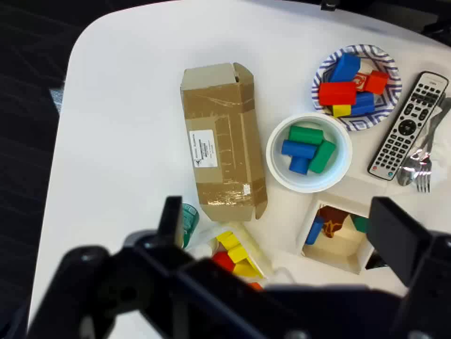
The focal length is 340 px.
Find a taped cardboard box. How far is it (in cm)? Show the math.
Location: (228, 148)
Edge pixels: (214, 65), (234, 222)
Span in the image = sqrt((234 - 214)**2 + (222 - 65)**2) = 158 px
Physical span ~ 31.3 cm
Distance = focal length * physical span / span in the image = 340 * 31.3 / 158 = 67.4 cm
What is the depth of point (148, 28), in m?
0.682
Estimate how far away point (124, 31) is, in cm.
69.3
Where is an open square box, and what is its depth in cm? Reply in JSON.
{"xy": [336, 248], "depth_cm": 73.6}
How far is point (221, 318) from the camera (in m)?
0.079
